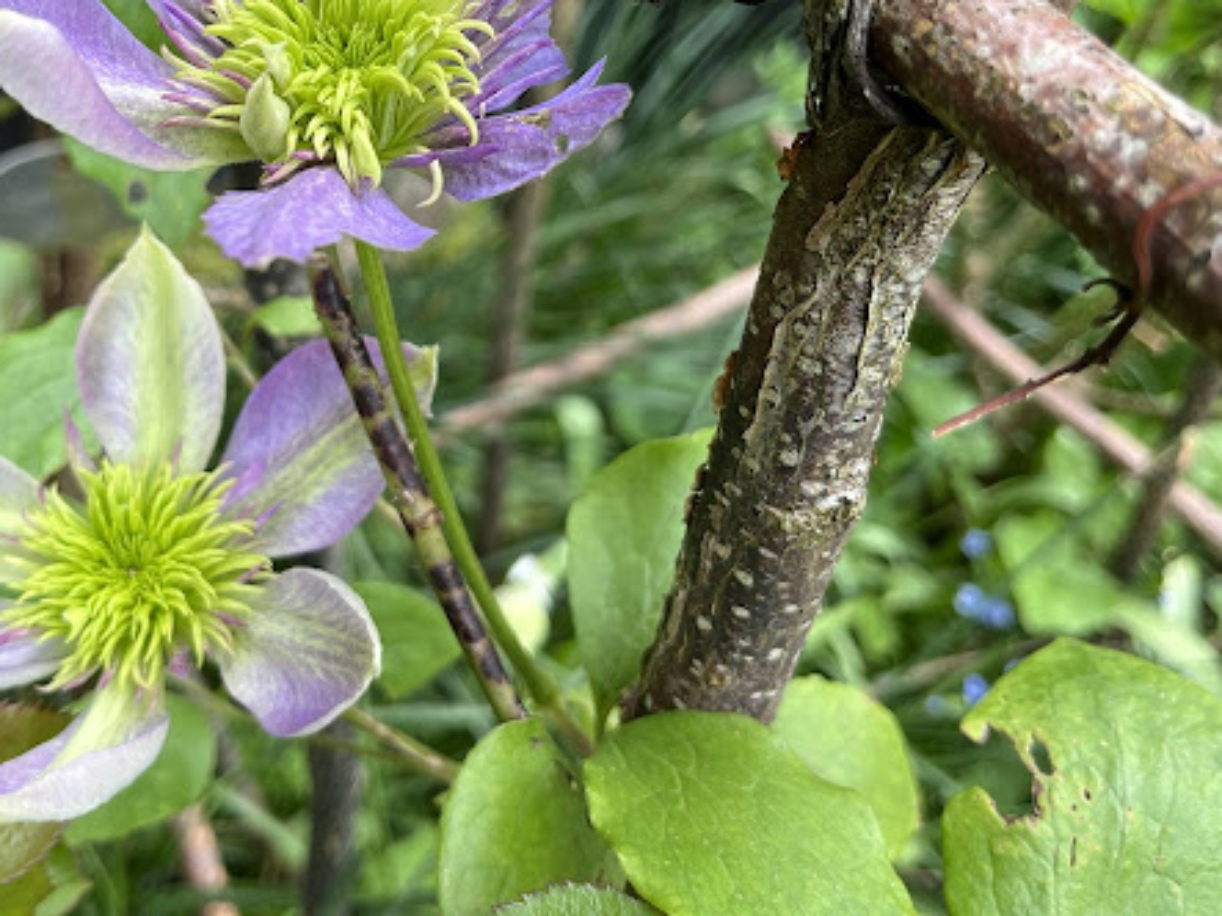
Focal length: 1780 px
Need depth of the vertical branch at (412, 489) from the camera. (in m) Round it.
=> 0.26
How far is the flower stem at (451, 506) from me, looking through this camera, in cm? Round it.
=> 26
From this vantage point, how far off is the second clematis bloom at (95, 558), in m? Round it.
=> 0.29
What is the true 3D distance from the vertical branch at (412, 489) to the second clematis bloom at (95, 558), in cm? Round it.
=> 6
